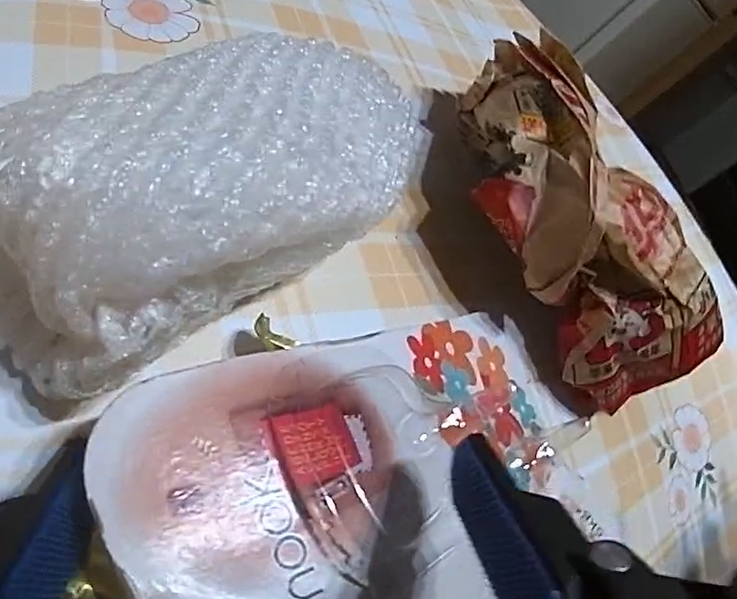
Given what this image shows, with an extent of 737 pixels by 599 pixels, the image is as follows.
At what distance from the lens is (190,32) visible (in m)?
0.188

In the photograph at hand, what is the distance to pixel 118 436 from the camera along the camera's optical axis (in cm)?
9.0

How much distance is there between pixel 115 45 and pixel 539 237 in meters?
0.160

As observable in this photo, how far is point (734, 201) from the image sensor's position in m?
2.694

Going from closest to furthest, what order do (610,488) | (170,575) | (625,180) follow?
(170,575) → (625,180) → (610,488)

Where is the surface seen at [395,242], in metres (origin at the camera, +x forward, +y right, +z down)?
(0.199, 0.010, -0.020)

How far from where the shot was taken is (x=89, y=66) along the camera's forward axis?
0.156m

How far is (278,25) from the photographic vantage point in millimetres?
221

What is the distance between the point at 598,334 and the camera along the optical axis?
0.653 feet

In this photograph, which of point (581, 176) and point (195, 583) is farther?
point (581, 176)

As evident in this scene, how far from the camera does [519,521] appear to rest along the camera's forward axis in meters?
0.085

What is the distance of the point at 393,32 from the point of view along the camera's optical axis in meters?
0.273

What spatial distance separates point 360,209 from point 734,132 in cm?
335.5

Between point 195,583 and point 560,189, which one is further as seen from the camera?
point 560,189

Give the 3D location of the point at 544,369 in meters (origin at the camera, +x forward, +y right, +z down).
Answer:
(0.220, 0.072, 0.028)

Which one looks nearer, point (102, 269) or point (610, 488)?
point (102, 269)

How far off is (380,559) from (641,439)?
19.3cm

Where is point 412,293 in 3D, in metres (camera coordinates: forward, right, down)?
(0.194, 0.015, -0.002)

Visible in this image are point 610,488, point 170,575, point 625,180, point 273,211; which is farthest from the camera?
point 610,488

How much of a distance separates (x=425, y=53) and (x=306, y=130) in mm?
194

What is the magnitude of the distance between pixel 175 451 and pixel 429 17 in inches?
11.73

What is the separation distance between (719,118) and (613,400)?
3268 mm

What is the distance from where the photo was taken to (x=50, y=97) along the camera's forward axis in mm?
92
